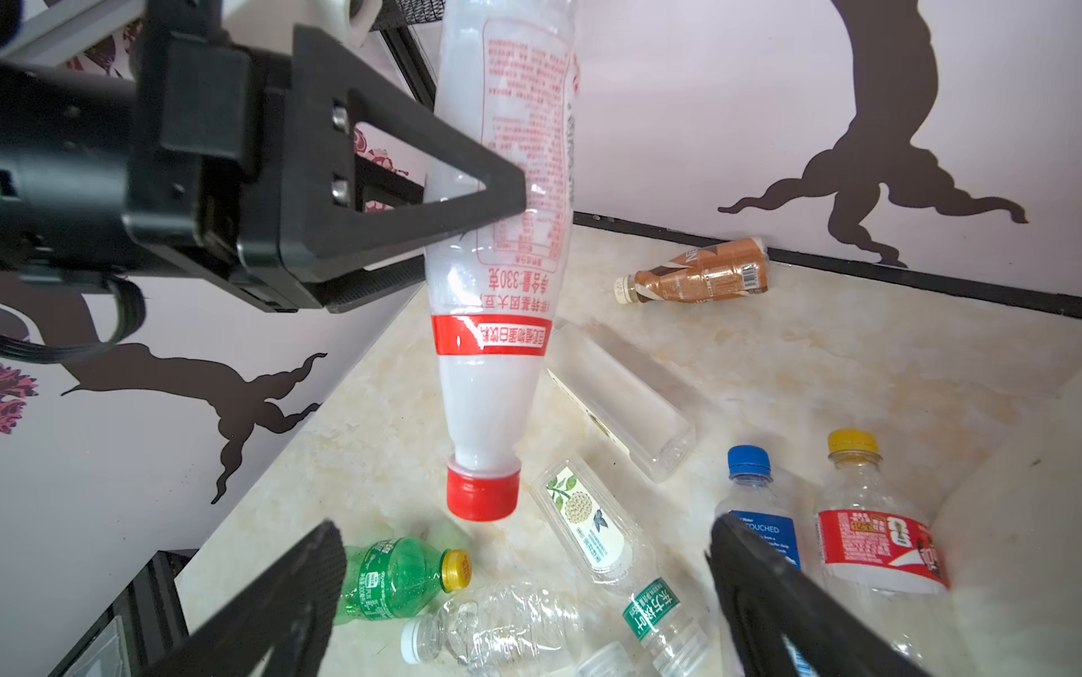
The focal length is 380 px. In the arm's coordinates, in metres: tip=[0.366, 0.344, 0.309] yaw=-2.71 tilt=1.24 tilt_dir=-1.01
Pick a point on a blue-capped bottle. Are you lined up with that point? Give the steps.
Blue-capped bottle: at (753, 501)
Where the gripper would land if lowered straight down: (645, 642)
Gap right in the picture ≈ 0.097 m
Gap up in the picture ≈ 0.073 m
Picture right, in the arm's axes = (cos(yaw), sin(yaw)) = (cos(-2.71), sin(-2.71)) = (-0.908, -0.418)
Picture up, in the arm's axes = (-sin(yaw), cos(yaw)) = (0.418, -0.908)
Move = gap right × picture right + gap up × picture up = 0.097 × (-0.908, -0.418) + 0.073 × (0.418, -0.908) = (-0.058, -0.107) m
Goal = tip + move = (0.366, 0.344) + (-0.058, -0.107) = (0.308, 0.237) m
Length of the move = √((-0.058)² + (-0.107)²) = 0.122 m
Lined up (within 0.02 m)? 0.122 ≥ 0.02, so no
